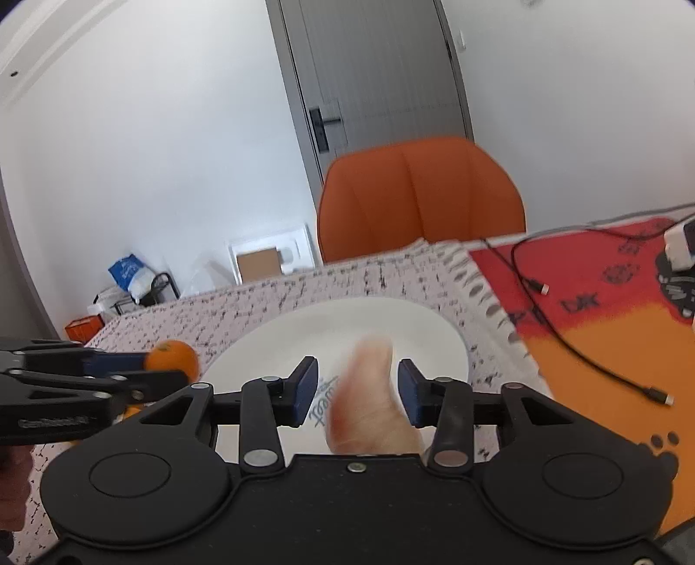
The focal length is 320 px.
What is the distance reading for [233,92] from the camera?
138.2 cm

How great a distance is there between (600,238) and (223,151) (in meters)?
1.693

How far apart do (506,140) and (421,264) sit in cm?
107.7

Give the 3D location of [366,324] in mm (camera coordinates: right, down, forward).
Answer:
(8, 33, 286)

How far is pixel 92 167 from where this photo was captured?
146.7 centimetres

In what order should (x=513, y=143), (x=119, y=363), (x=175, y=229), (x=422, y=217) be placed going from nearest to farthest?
1. (x=119, y=363)
2. (x=422, y=217)
3. (x=513, y=143)
4. (x=175, y=229)

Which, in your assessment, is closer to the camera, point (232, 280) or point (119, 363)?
point (119, 363)

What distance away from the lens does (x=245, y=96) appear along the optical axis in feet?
4.583

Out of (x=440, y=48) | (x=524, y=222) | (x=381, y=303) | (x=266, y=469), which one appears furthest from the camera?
(x=440, y=48)

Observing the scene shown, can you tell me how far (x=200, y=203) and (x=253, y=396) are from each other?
183.9 centimetres

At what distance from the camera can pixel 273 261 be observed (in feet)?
5.627

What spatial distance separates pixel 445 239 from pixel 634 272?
0.481 metres

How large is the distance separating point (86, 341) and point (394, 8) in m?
3.001

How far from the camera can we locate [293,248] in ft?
5.663

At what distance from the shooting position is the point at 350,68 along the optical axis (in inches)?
53.10

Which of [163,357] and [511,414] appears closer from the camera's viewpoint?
[511,414]

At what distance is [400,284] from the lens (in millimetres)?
385

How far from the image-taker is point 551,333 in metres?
0.252

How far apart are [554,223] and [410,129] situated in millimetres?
882

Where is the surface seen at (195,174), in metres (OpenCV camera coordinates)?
(-0.897, -0.625, 1.564)

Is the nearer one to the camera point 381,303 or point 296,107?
point 381,303

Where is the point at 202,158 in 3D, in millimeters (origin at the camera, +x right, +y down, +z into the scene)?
(-844, -697, 1529)

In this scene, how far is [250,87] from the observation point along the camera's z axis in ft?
4.515
